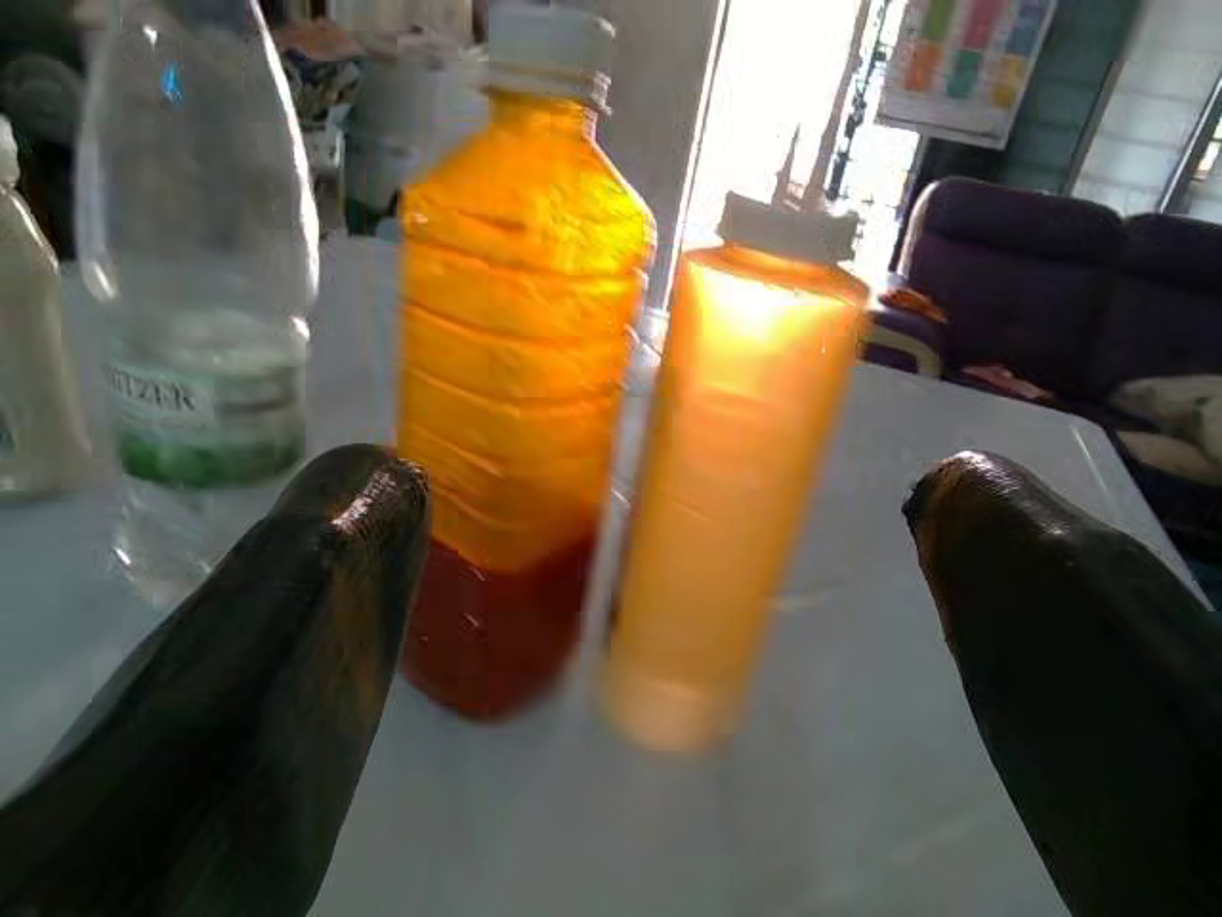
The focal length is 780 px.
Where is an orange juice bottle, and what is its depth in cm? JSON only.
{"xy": [527, 249], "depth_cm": 19.1}
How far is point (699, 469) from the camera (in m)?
0.21
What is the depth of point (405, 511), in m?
0.09
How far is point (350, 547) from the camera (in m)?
0.07
